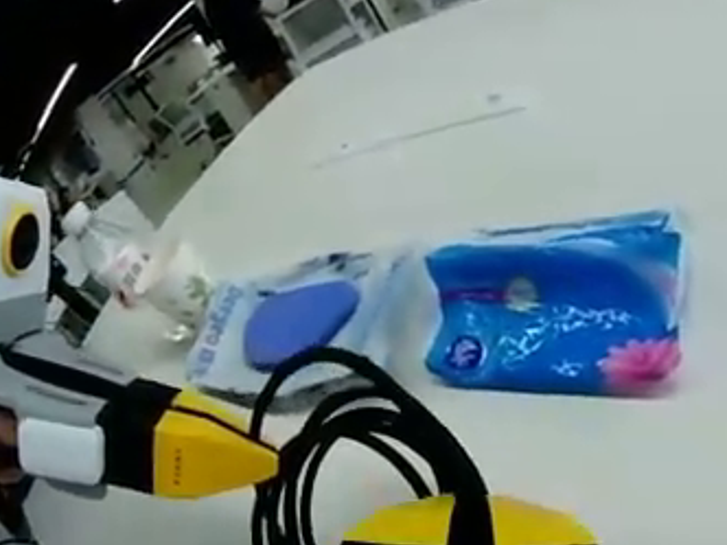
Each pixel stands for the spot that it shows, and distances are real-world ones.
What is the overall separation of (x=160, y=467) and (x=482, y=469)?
0.137 m

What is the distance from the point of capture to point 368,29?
3233mm

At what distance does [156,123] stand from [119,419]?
19.444 ft

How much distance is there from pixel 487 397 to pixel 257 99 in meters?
4.229

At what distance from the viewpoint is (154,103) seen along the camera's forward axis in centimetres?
511.7

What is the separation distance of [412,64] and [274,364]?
555 millimetres

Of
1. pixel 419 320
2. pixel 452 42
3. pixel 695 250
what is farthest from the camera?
pixel 452 42

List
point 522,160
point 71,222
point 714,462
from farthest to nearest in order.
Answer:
point 71,222
point 522,160
point 714,462

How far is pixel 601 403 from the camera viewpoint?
177 millimetres

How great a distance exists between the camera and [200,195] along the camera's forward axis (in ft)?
2.761

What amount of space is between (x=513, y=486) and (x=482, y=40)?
62.7 centimetres

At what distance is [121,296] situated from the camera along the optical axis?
423 mm

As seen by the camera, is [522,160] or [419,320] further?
[522,160]

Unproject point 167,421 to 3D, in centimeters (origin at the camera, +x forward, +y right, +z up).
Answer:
(14.8, -7.2, -5.0)

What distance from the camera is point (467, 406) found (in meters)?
0.219

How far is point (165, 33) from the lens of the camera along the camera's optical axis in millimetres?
4889

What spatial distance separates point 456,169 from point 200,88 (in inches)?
178.81

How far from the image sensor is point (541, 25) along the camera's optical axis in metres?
0.548

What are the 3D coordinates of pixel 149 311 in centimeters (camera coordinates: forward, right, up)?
(58.4, -29.5, -4.9)

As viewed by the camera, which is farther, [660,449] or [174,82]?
[174,82]

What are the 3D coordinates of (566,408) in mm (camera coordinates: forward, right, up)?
(187, 89, -61)

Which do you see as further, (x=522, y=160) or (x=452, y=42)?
(x=452, y=42)

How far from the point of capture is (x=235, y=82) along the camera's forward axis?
3.941m
